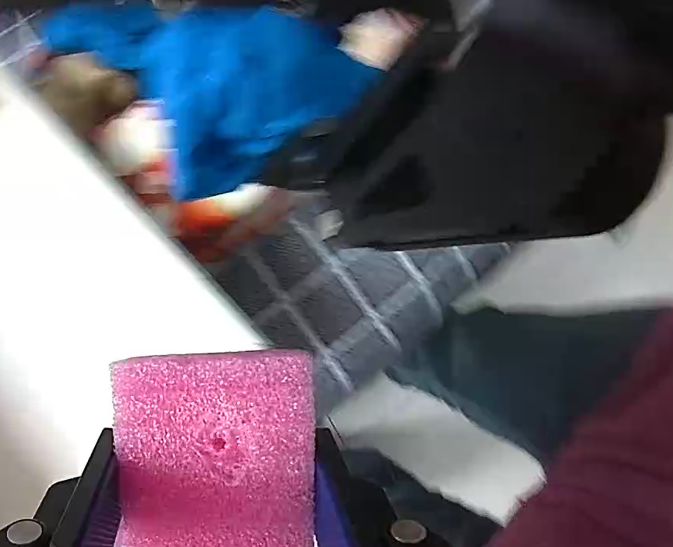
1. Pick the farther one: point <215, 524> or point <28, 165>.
Point <28, 165>
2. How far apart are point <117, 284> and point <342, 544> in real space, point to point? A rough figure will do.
Approximately 28 centimeters
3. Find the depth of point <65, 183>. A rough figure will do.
Approximately 32 centimeters
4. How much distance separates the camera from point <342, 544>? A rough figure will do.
Approximately 9 centimeters
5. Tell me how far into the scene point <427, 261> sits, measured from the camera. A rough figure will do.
Approximately 39 centimeters
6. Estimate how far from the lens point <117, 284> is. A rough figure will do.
Approximately 31 centimeters
